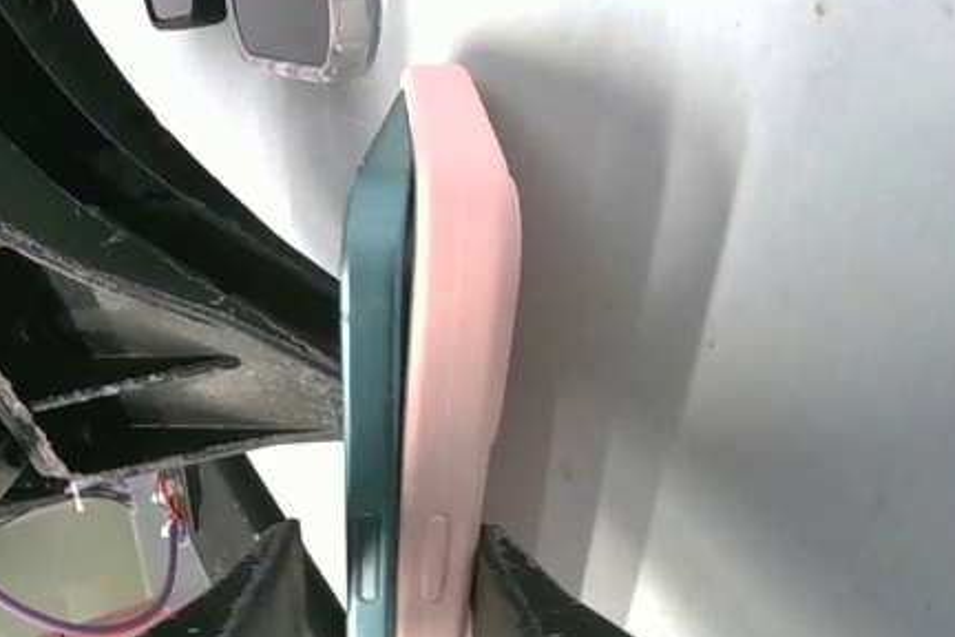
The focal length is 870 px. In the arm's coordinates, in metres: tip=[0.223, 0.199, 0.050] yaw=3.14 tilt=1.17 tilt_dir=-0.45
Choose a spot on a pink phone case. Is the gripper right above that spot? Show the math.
Pink phone case: at (467, 211)
Spot straight below the gripper: (554, 490)
Offset right in the image ≈ 0.023 m, ignoring height (the point only appears left of the landing spot because of the viewpoint)
Offset up in the image ≈ 0.060 m
Image right, in the arm's axes = (cos(yaw), sin(yaw)) = (cos(3.14), sin(3.14)) = (-1.000, 0.002)
Image up, in the arm's axes = (-sin(yaw), cos(yaw)) = (-0.002, -1.000)
Move = offset right × image right + offset up × image up = 0.023 × (-1.000, 0.002) + 0.060 × (-0.002, -1.000) = (-0.023, -0.060) m
Target = tip + move = (0.223, 0.199) + (-0.023, -0.060) = (0.200, 0.139) m
Length of the move = √((-0.023)² + (-0.060)²) = 0.064 m
Lined up (within 0.02 m)? 0.064 ≥ 0.02, so no
